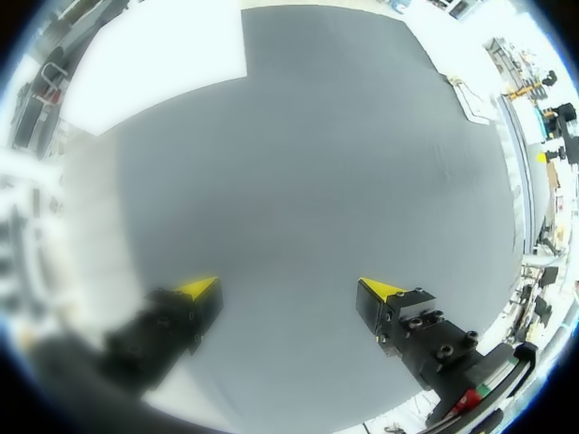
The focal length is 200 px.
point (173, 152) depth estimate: 292 mm
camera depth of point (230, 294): 298 mm
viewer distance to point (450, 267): 345 mm
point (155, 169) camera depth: 287 mm
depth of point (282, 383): 302 mm
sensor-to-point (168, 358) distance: 47 mm
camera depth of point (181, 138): 293 mm
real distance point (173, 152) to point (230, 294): 261 mm
